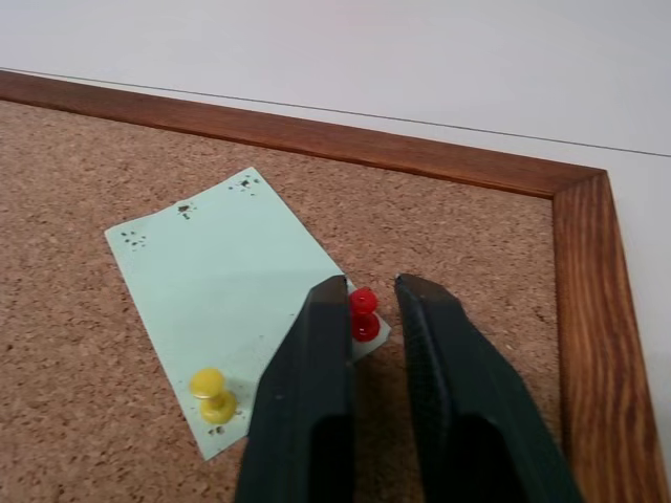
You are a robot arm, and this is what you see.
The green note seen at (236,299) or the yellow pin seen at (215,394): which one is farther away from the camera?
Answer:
The green note
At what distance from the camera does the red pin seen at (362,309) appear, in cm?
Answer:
9 cm
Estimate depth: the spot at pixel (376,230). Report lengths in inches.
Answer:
5 in
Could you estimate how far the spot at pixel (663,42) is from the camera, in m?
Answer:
0.23 m
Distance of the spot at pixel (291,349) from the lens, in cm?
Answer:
7 cm
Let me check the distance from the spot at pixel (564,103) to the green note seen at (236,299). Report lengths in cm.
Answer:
18 cm
